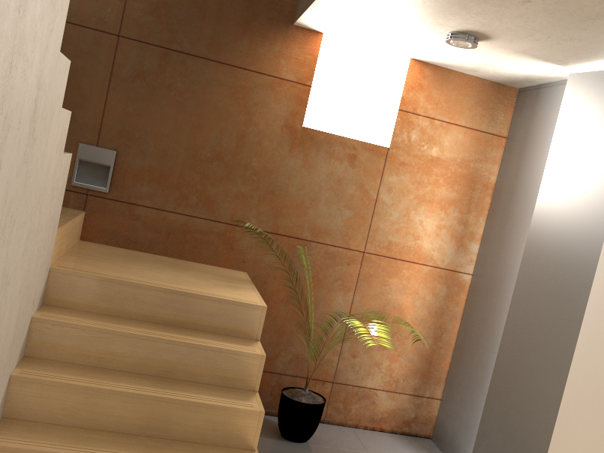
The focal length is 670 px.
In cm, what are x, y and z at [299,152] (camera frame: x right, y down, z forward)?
(-1, -48, 431)

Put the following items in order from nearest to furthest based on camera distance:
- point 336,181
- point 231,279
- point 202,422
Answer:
point 202,422 < point 231,279 < point 336,181

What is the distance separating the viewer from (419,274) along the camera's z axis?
14.9 ft

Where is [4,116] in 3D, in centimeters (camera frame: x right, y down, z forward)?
(-79, -29, 179)

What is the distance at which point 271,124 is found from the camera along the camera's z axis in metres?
4.25

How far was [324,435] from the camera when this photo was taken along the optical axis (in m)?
4.32

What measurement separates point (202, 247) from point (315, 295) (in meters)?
0.81

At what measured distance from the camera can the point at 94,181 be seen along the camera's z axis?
408 centimetres

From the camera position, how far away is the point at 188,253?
424 cm

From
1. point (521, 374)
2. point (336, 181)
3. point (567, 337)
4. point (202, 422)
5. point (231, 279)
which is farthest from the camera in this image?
point (336, 181)

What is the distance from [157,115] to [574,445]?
293cm

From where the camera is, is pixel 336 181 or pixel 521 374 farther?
pixel 336 181

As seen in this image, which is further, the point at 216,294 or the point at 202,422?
the point at 216,294

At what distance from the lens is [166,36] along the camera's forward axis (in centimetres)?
408

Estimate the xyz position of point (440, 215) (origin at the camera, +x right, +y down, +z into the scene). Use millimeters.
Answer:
(943, -74, 4531)

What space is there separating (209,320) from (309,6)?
1805mm

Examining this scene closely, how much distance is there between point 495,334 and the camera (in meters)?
4.14

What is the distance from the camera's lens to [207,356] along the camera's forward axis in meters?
3.06

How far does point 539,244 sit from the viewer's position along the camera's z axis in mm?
3676

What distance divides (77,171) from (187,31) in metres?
1.09

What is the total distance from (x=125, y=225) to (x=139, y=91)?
821 millimetres

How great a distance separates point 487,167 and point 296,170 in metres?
1.33

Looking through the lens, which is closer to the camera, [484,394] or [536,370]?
[536,370]
